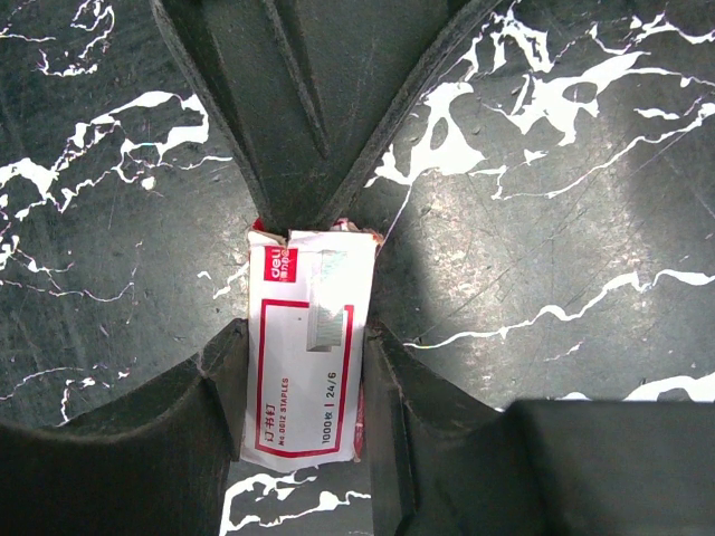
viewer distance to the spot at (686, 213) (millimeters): 149
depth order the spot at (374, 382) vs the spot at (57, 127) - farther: spot at (57, 127)
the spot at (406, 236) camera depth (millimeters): 154
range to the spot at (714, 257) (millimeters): 150
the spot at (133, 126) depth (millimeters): 154
